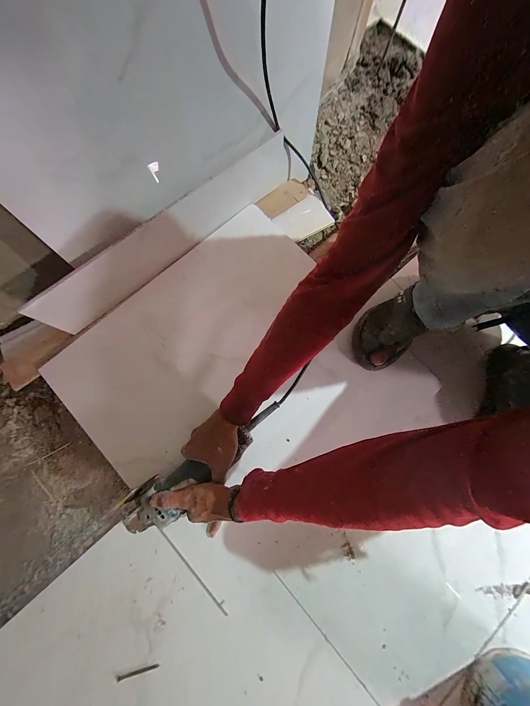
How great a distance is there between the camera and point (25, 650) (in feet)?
1.306

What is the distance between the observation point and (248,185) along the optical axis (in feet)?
1.686

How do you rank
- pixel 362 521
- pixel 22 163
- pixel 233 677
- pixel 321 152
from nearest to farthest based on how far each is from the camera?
pixel 362 521
pixel 22 163
pixel 233 677
pixel 321 152

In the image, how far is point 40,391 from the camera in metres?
0.519

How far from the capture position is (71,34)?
21.0 centimetres

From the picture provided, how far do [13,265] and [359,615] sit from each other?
0.896m

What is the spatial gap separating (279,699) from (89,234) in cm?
86.6

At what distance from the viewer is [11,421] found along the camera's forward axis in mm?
507

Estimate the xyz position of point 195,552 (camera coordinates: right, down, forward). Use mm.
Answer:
(-131, 371, 435)

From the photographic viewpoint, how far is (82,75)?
25.1cm

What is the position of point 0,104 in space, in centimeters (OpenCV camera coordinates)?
(-27.4, -25.8, 23.9)

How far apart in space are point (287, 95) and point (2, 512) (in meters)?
0.977

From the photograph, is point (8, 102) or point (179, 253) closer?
point (8, 102)

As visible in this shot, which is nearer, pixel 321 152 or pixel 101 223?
pixel 101 223

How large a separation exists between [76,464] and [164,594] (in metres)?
0.300

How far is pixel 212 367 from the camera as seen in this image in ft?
1.608

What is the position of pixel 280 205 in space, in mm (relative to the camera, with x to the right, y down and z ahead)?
(36, -365, 573)

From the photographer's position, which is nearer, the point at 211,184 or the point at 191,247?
the point at 211,184

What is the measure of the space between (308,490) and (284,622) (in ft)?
1.106

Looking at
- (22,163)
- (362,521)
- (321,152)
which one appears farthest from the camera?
(321,152)

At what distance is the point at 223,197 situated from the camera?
0.494 metres

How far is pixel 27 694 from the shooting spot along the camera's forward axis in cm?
38.3

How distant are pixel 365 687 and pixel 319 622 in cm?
12.1
